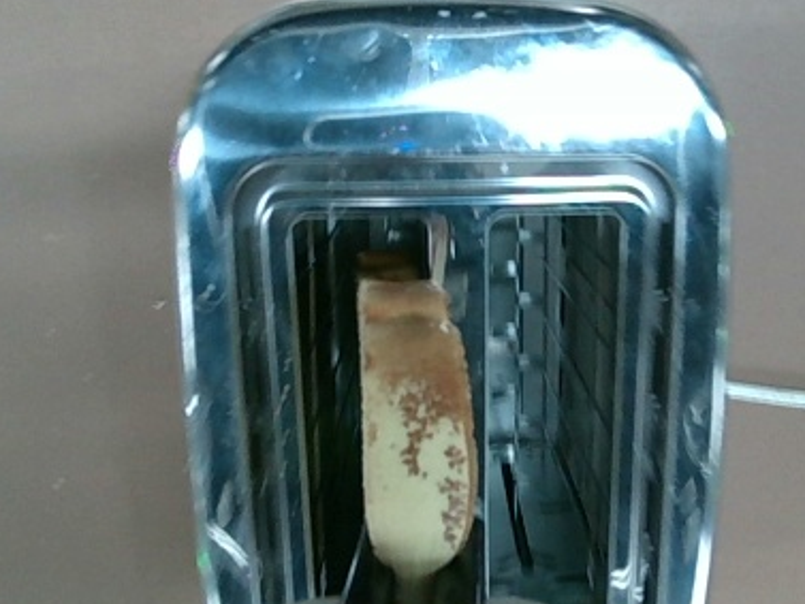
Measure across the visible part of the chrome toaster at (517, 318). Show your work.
Actual size ≈ 14.7 cm
Edges: (182, 328), (722, 313)
Apparent size = √((722 − 182)² + (328 − 313)²) = 540 px
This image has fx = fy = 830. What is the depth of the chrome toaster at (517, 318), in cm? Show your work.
Depth = focal length × actual size ÷ apparent size = 830 × 14.7 ÷ 540 = 22.6 cm
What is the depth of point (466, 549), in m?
0.143
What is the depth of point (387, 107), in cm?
20.7
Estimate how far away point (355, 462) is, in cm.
25.2
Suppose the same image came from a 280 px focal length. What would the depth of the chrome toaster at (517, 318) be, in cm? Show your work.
Depth = focal length × actual size ÷ apparent size = 280 × 14.7 ÷ 540 = 7.6 cm
